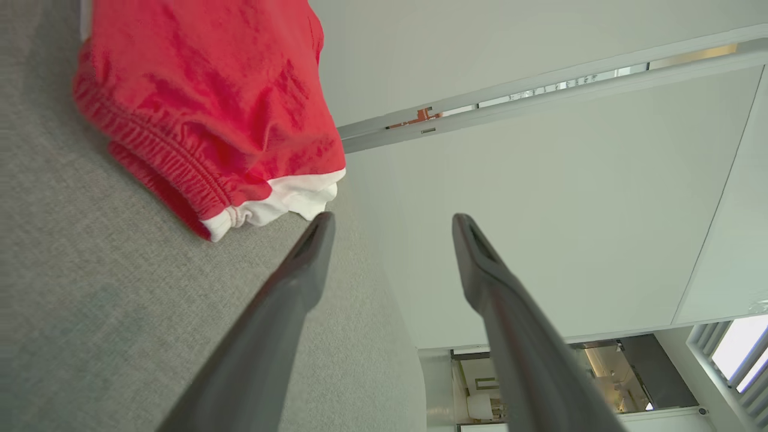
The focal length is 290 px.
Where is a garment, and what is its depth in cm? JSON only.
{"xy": [195, 84], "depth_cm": 13.5}
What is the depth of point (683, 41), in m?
0.57
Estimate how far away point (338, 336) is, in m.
0.30
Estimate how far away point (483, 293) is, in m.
0.08
